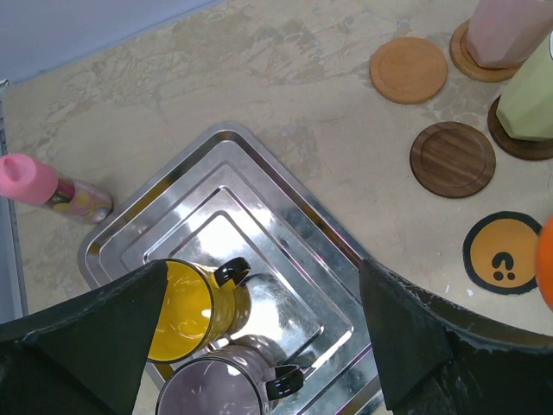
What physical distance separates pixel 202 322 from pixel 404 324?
0.309m

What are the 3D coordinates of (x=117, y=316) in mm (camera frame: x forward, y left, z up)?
(100, 49, -32)

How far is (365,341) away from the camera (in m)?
0.343

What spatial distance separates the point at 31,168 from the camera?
30.3cm

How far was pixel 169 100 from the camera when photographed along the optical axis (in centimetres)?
44.4

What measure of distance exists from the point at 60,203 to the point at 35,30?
282 millimetres

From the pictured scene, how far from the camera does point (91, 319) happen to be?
0.086m

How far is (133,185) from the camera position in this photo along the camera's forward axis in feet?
1.384

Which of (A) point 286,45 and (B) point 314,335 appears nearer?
(B) point 314,335

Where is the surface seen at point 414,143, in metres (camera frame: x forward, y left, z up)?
(0.380, -0.151, 0.075)

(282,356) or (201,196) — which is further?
(201,196)

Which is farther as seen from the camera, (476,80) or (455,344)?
(476,80)

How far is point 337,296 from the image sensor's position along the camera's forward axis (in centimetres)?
35.7

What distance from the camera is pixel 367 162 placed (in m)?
0.388

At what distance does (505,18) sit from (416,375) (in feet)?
1.191

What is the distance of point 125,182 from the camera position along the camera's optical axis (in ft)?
1.392

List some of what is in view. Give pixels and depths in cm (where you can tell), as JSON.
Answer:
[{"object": "yellow mug", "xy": [186, 312], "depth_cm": 36.7}, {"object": "clear purplish glass mug", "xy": [217, 393]}]

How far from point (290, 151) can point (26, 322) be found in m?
0.347
